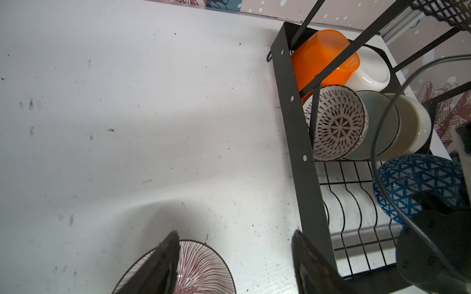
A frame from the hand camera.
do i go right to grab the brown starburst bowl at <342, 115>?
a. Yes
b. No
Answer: a. Yes
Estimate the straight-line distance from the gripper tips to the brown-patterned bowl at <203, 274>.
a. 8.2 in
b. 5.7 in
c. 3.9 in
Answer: b. 5.7 in
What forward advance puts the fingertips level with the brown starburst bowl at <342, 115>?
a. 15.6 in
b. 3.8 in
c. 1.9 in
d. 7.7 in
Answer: d. 7.7 in
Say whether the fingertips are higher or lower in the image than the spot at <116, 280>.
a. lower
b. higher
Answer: b. higher
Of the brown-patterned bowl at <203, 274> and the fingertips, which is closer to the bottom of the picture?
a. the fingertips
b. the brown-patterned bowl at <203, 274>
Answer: b. the brown-patterned bowl at <203, 274>
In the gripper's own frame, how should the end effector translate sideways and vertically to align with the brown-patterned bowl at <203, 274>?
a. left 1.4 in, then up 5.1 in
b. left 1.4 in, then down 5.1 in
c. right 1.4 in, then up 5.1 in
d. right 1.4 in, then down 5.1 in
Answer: b. left 1.4 in, then down 5.1 in
